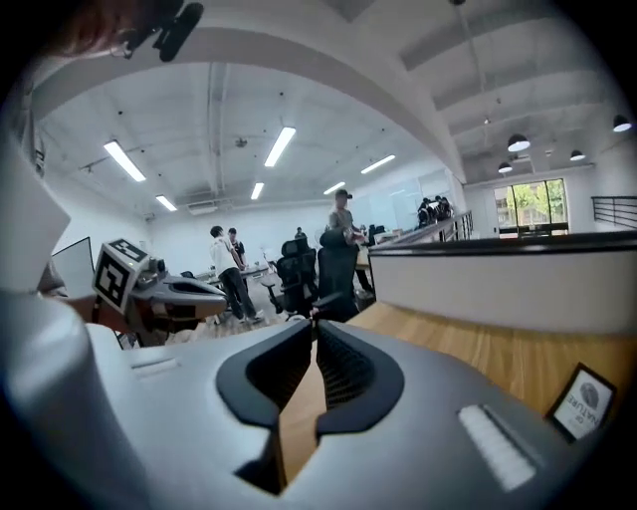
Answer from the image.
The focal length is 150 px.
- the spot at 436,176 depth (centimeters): 364.4
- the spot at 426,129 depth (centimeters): 132.4
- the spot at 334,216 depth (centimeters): 216.8
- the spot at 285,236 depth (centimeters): 608.8
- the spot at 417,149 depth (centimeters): 385.1
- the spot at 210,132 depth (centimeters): 204.6
